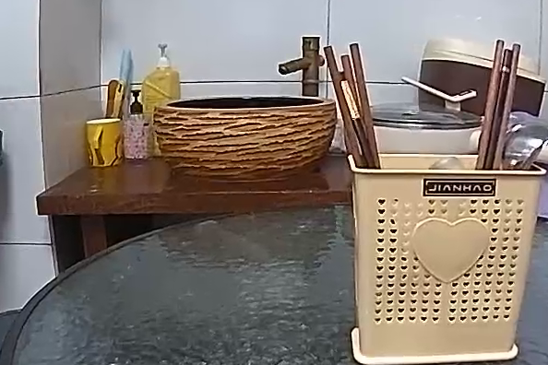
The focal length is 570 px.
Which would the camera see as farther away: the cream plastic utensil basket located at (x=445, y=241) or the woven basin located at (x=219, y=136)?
woven basin

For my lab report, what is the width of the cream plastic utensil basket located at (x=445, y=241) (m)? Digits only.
0.134

